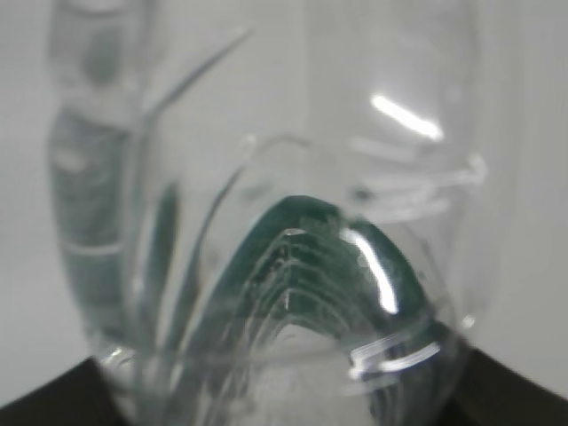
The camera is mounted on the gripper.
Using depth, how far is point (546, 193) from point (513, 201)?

0.9 inches.

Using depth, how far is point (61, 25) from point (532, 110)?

14.1 inches.

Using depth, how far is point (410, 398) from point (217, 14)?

12.4 inches.

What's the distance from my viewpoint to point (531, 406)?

2.4 inches.

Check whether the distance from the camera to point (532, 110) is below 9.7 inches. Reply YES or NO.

NO.

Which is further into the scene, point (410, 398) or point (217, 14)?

Point (217, 14).

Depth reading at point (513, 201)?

13.2 inches.

